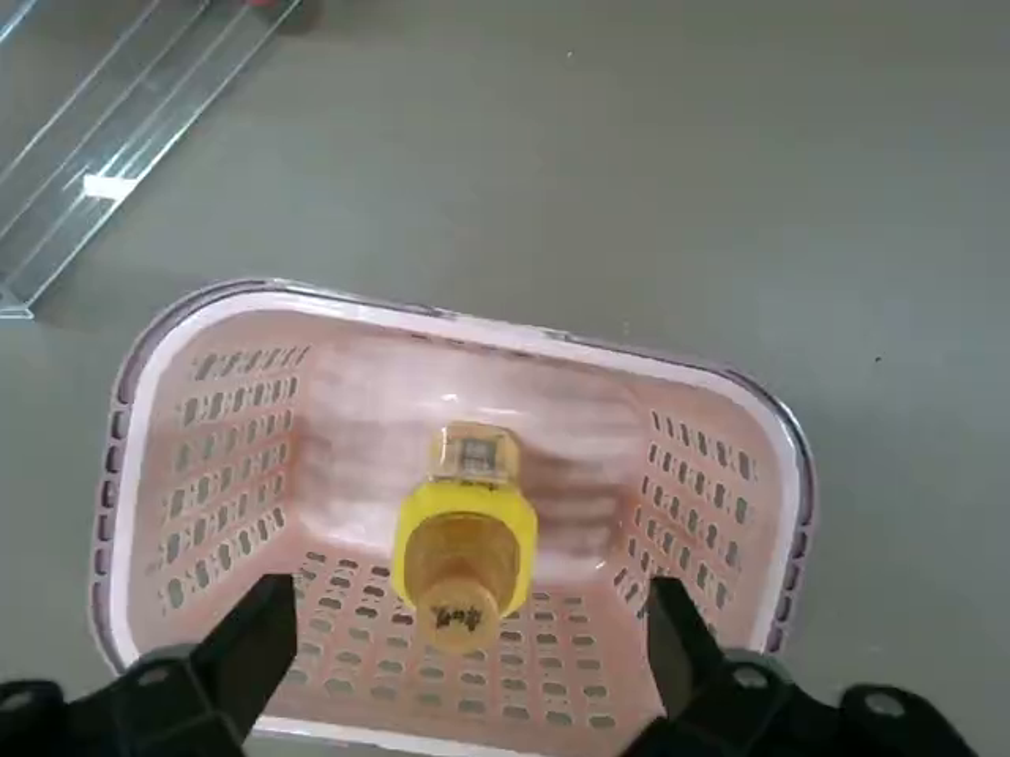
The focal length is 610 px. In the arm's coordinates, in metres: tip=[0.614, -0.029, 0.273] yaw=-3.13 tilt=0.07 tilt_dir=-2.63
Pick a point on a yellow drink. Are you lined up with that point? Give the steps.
Yellow drink: at (466, 544)
Going straight down, the gripper lands at: (476, 471)
Gap right in the picture ≈ -0.004 m
Gap up in the picture ≈ -0.018 m
Picture right, in the arm's axes = (cos(yaw), sin(yaw)) = (cos(-3.13), sin(-3.13)) = (-1.000, -0.012)
Picture up, in the arm's axes = (-sin(yaw), cos(yaw)) = (0.012, -1.000)
Move = gap right × picture right + gap up × picture up = -0.004 × (-1.000, -0.012) + (-0.018) × (0.012, -1.000) = (0.004, 0.018) m
Target = tip + move = (0.614, -0.029) + (0.004, 0.018) = (0.618, -0.011) m
Distance to move = √(0.004² + 0.018²) = 0.018 m
Lined up (within 0.02 m)? 0.018 < 0.02, so yes
